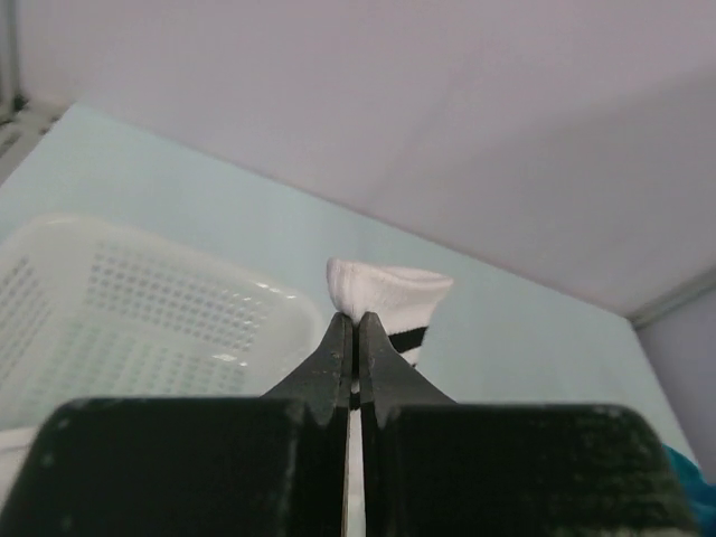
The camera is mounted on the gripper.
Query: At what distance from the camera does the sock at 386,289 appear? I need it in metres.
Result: 0.146 metres
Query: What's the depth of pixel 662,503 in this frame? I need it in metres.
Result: 0.030 metres
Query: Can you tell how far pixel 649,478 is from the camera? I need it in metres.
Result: 0.031 metres
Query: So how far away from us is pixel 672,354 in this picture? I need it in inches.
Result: 35.0 inches
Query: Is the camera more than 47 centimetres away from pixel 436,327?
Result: yes
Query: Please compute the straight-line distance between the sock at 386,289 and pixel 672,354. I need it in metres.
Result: 0.993 metres
